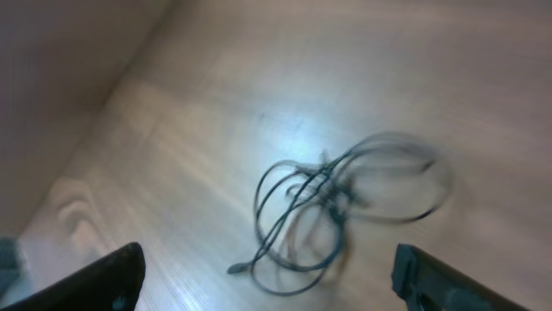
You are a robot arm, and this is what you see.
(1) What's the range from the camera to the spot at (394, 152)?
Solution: 0.330 m
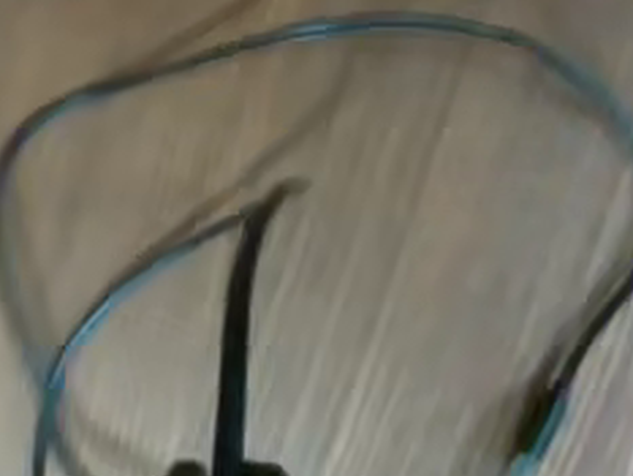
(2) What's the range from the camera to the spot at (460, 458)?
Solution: 0.247 m
